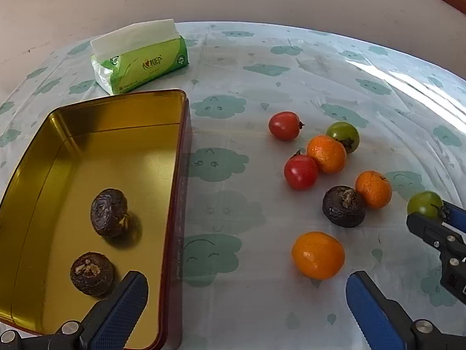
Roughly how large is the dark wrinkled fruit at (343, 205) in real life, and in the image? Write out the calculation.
Physical size ≈ 3.4 cm
Opposite edges: (341, 226), (346, 186)
Apparent size = √((346 - 341)² + (226 - 186)²) = 40 px
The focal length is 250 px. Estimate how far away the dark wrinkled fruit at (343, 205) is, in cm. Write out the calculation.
Distance from the camera = focal length · physical size / apparent size = 250 · 3.4 / 40 = 21.2 cm
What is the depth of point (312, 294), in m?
0.182
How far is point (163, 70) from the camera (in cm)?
32.9
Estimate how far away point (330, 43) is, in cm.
46.6
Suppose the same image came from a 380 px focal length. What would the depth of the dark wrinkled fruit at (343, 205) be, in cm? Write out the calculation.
Distance from the camera = focal length · physical size / apparent size = 380 · 3.4 / 40 = 32.3 cm
